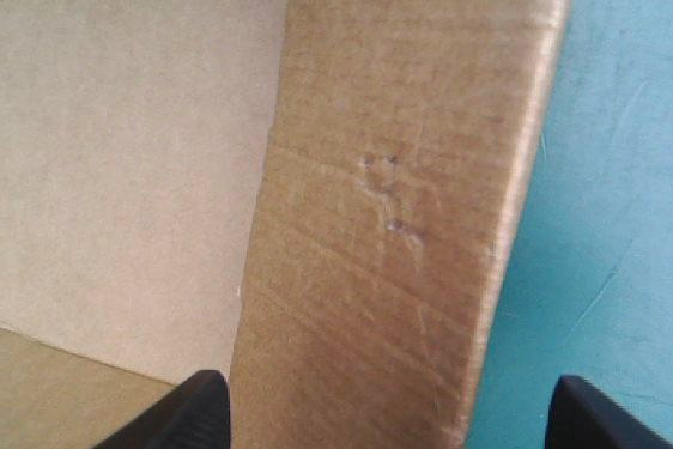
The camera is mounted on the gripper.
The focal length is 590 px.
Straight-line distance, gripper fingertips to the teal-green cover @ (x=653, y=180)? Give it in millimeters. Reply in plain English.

I estimate 139 millimeters.

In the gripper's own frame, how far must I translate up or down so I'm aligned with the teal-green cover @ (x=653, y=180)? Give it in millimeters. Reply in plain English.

Move 26 millimeters up.

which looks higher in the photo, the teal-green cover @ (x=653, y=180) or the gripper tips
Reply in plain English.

The teal-green cover @ (x=653, y=180) is higher in the photo.

